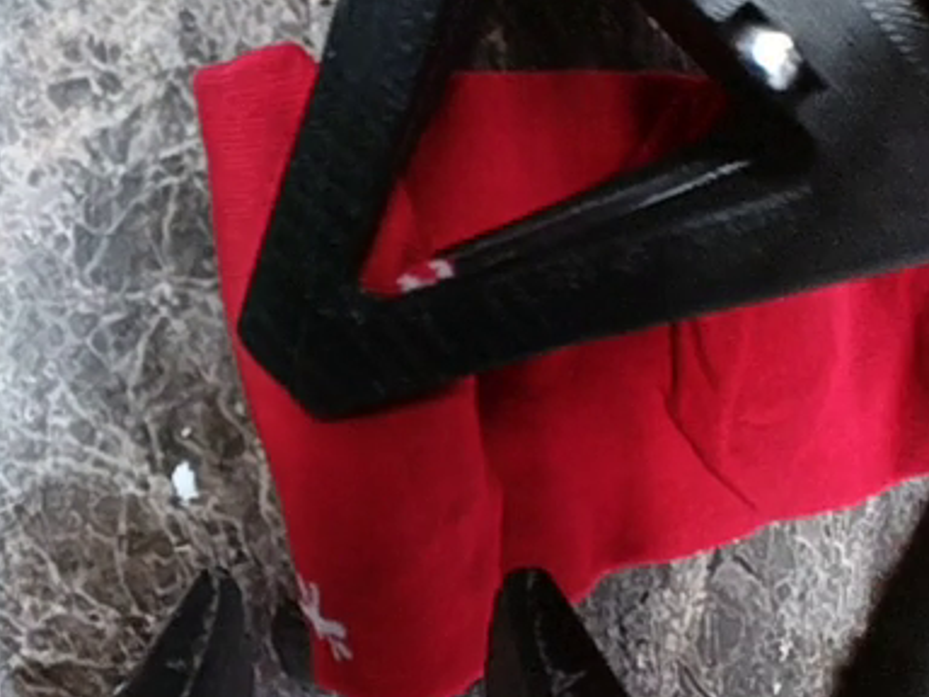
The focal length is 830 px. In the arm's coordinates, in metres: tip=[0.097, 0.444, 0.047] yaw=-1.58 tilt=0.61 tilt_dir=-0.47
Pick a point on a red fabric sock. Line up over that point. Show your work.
Red fabric sock: at (589, 463)
Going straight down, the gripper lands at: (328, 545)
Error right in the image ≈ 0.043 m
Error up in the image ≈ 0.003 m
Image right, in the arm's axes = (cos(yaw), sin(yaw)) = (cos(-1.58), sin(-1.58)) = (-0.009, -1.000)
Image up, in the arm's axes = (-sin(yaw), cos(yaw)) = (1.000, -0.009)
Move = error right * image right + error up * image up = 0.043 * (-0.009, -1.000) + 0.003 * (1.000, -0.009) = (0.003, -0.043) m
New position = tip + move = (0.097, 0.444) + (0.003, -0.043) = (0.100, 0.401) m
Distance to move = sqrt(0.003^2 + (-0.043)^2) = 0.043 m
Lined up already (within 0.02 m)? 0.043 >= 0.02, so no
